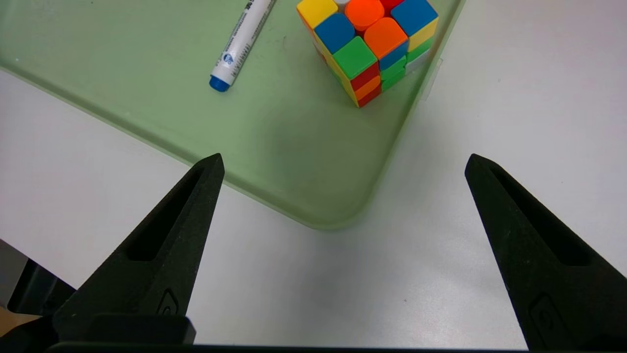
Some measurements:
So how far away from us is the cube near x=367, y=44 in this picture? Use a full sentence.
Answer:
The camera is separated from the cube near x=367, y=44 by 166 mm.
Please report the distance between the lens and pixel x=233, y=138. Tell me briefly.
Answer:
Along the camera's viewing axis, pixel x=233, y=138 is 241 mm out.
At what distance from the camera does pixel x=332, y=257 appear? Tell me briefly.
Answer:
Along the camera's viewing axis, pixel x=332, y=257 is 223 mm out.
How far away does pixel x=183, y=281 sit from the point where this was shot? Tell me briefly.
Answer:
The camera's distance to pixel x=183, y=281 comes out to 84 mm.
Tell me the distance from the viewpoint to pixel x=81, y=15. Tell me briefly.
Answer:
The range from the camera to pixel x=81, y=15 is 276 mm.
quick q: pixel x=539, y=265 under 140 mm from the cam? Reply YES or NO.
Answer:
YES
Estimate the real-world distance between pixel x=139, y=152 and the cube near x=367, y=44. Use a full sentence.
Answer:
Going straight from pixel x=139, y=152 to the cube near x=367, y=44 covers 202 mm.
